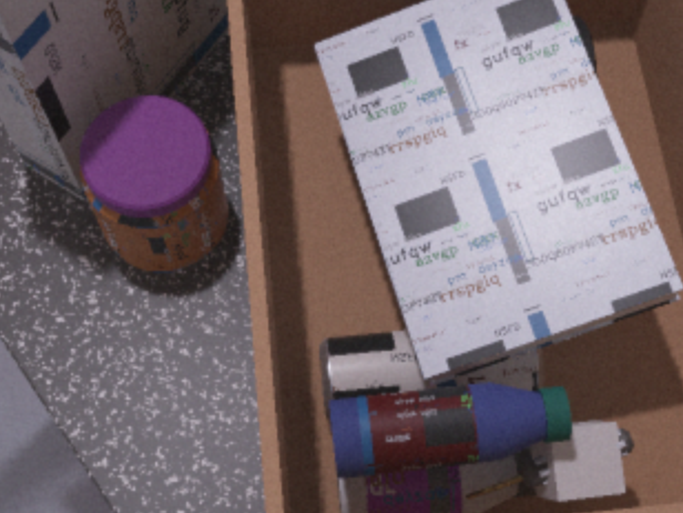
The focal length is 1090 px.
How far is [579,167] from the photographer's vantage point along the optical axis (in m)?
0.63

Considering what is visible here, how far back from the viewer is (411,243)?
63.7 cm

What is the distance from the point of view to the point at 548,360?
0.71m

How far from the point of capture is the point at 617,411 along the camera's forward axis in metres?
0.69

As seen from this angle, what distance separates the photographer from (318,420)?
2.265ft

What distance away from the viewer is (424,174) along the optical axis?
646 millimetres

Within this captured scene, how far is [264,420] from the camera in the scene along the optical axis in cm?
51.9
